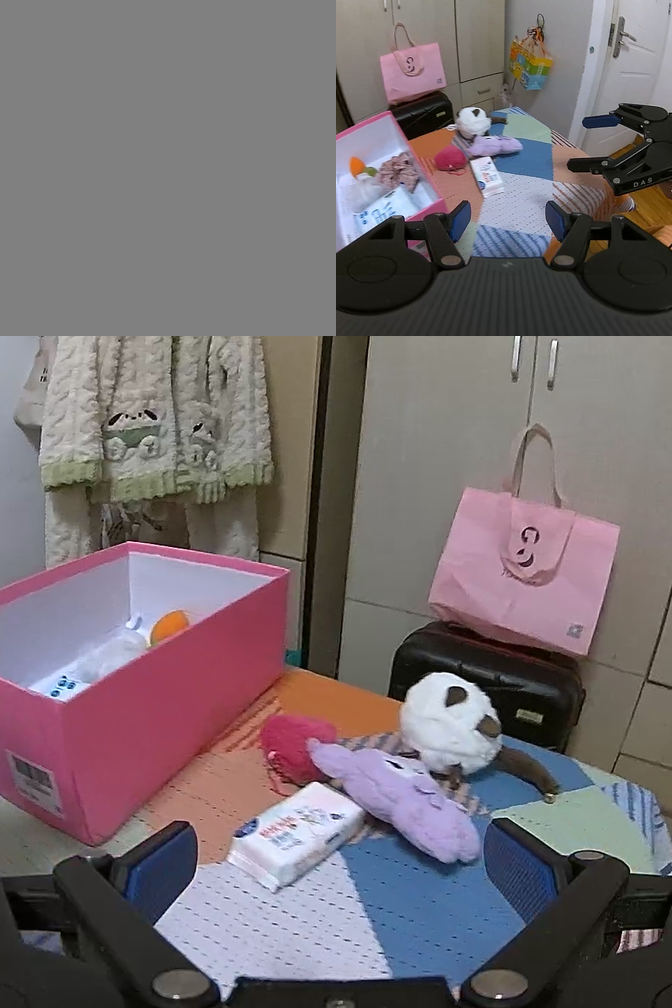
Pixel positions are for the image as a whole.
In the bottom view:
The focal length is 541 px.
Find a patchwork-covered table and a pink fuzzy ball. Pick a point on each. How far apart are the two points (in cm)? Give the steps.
Patchwork-covered table: pixel (407, 915), depth: about 30.0 cm
Pink fuzzy ball: pixel (287, 746), depth: about 38.8 cm
Gap in the image plane: about 12.2 cm
Depth gap = 38.8 - 30.0 = 8.8 cm
Straight-line distance = sqrt(gap in the image plane^2 + depth gap^2) = sqrt(12.2^2 + 8.8^2) = 15.0 cm
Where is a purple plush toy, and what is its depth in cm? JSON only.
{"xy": [407, 796], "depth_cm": 33.1}
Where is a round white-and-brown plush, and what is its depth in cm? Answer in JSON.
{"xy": [449, 728], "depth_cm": 39.3}
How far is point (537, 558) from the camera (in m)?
0.914
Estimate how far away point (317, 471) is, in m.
0.909
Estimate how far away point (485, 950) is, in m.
0.280
